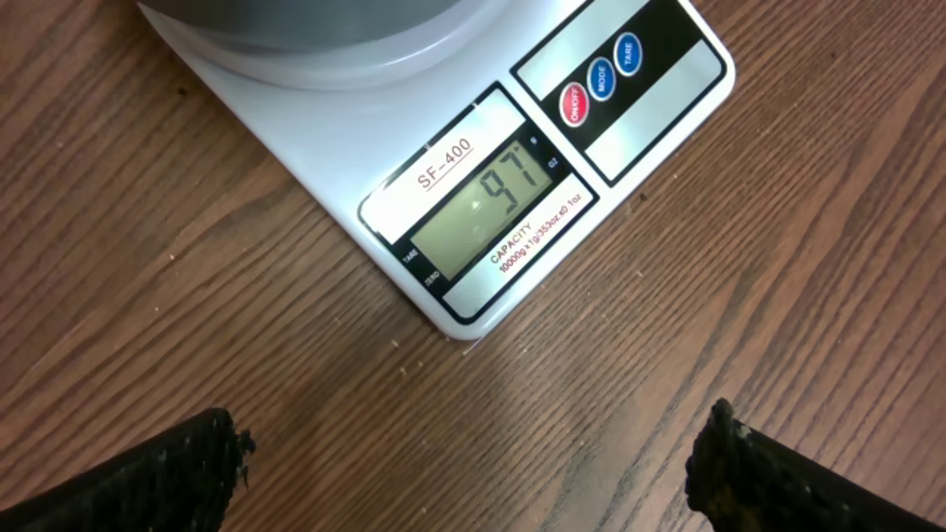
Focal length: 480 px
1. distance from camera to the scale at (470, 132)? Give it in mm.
166 millimetres.
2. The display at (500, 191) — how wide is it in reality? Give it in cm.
1.9 centimetres.
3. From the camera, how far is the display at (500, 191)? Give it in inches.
6.6 inches.
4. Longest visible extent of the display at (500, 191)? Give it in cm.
5.0 centimetres.
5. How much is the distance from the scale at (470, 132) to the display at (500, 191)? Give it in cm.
2.3 centimetres.
